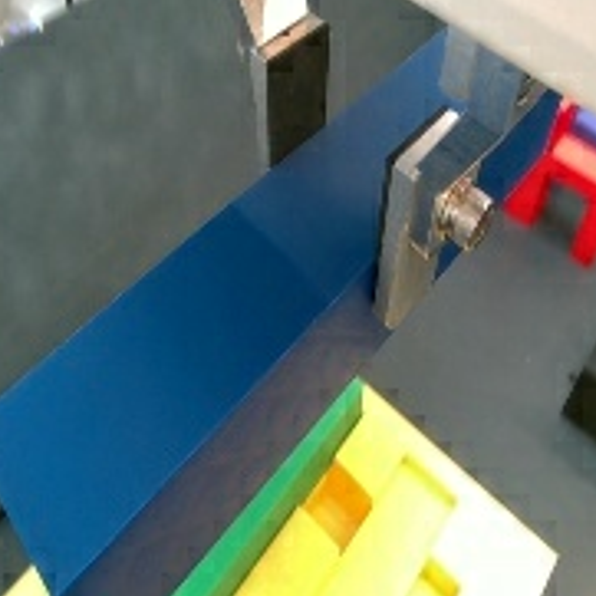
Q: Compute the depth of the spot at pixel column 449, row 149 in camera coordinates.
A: Approximately 12.1 centimetres
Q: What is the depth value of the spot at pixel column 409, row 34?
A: Approximately 61.2 centimetres
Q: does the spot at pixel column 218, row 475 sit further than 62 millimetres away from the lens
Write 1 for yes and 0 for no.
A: 1
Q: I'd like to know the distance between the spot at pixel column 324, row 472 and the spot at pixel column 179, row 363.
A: Approximately 22.1 centimetres
